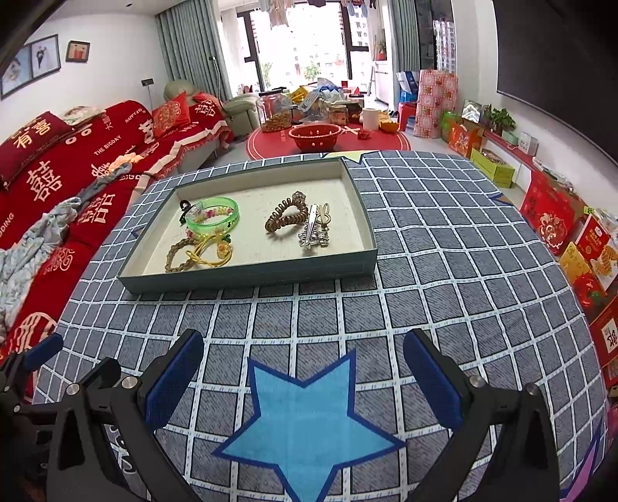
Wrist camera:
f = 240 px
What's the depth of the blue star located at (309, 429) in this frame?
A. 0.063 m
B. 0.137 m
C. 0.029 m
B
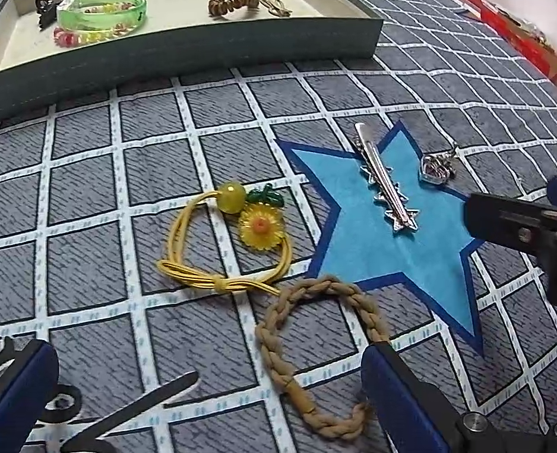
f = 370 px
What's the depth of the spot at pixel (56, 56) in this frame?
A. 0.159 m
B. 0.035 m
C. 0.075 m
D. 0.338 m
A
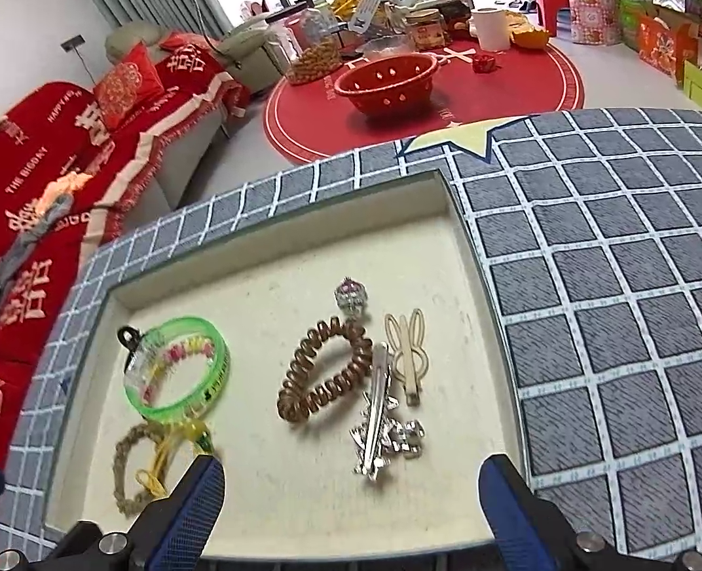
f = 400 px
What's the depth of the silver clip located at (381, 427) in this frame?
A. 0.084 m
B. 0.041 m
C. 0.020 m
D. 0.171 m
D
